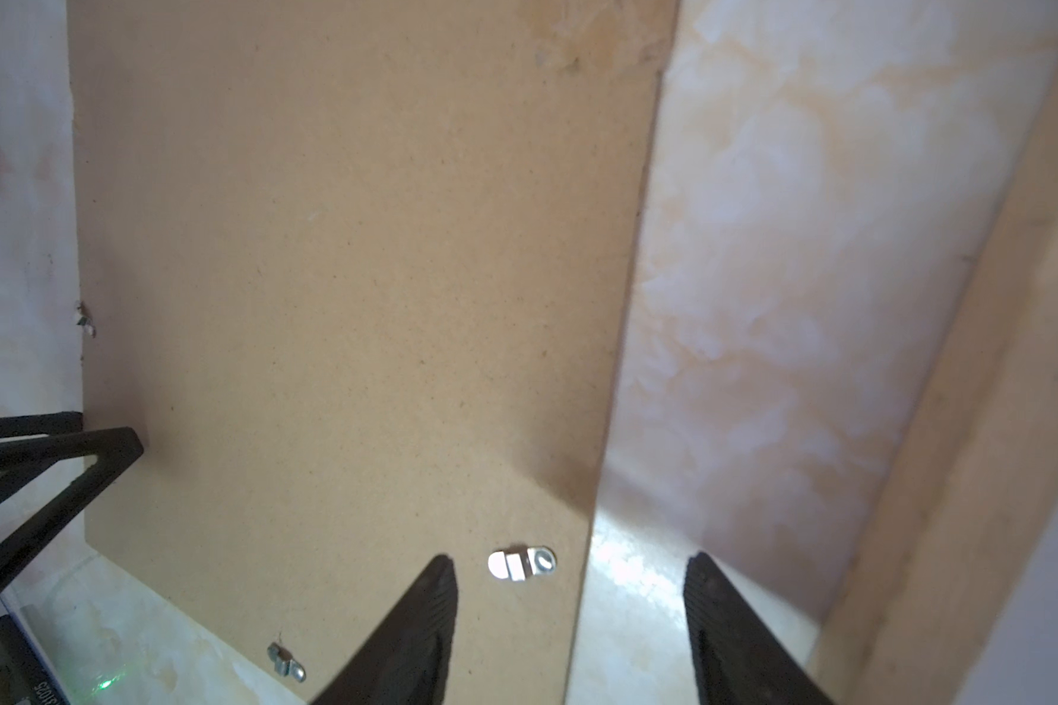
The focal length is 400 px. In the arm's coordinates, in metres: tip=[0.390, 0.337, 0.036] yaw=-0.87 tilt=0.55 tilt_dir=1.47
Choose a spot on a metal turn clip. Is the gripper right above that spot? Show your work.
Metal turn clip: pixel (521, 563)
Spot straight below the gripper: (592, 530)
Error right in the picture ≈ -0.024 m
Error up in the picture ≈ -0.015 m
Picture right, in the arm's axes = (cos(yaw), sin(yaw)) = (cos(-0.87), sin(-0.87)) = (0.645, -0.764)
Picture up, in the arm's axes = (-sin(yaw), cos(yaw)) = (0.764, 0.645)
Move = error right × picture right + error up × picture up = -0.024 × (0.645, -0.764) + (-0.015) × (0.764, 0.645) = (-0.027, 0.009) m
Goal = tip + move = (0.390, 0.337) + (-0.027, 0.009) = (0.363, 0.346) m
Length of the move = √((-0.027)² + 0.009²) = 0.028 m
Lined up (within 0.02 m)? 0.028 ≥ 0.02, so no
